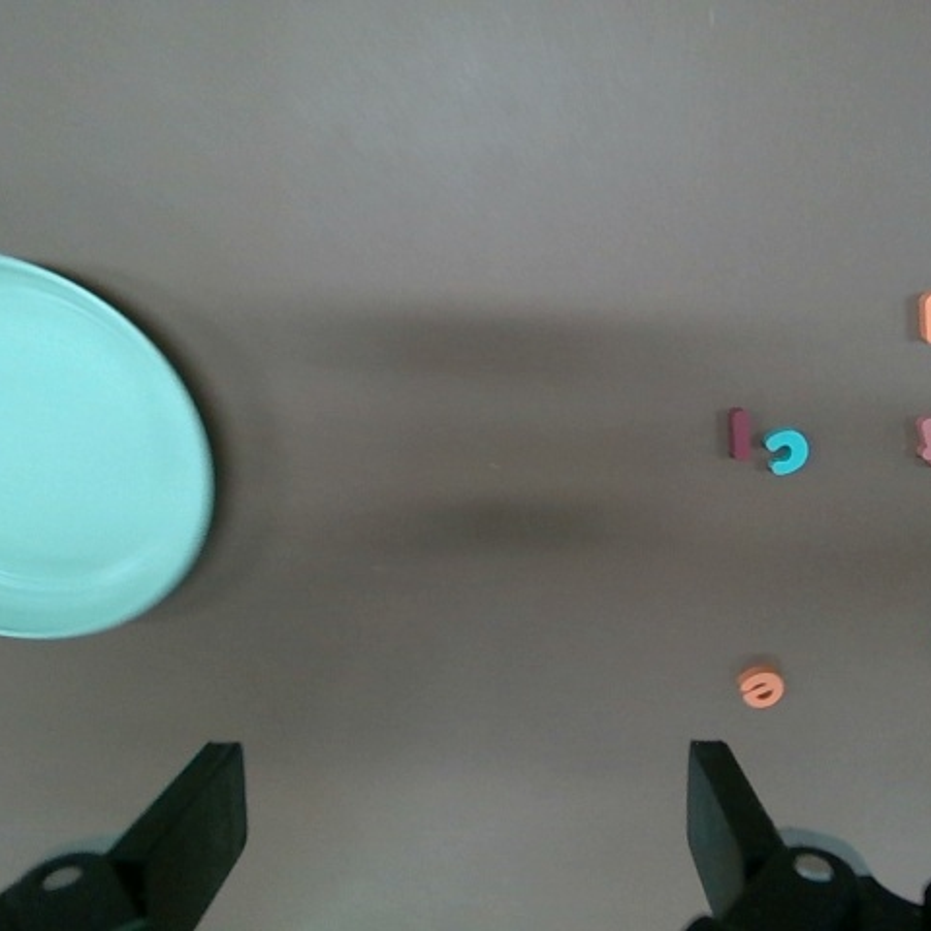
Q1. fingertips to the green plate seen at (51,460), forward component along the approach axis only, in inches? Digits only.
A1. 9

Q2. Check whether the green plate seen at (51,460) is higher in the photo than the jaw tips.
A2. yes

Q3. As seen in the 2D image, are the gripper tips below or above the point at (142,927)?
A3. above

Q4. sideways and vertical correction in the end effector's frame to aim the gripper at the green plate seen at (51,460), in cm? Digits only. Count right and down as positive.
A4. [-23, -5]

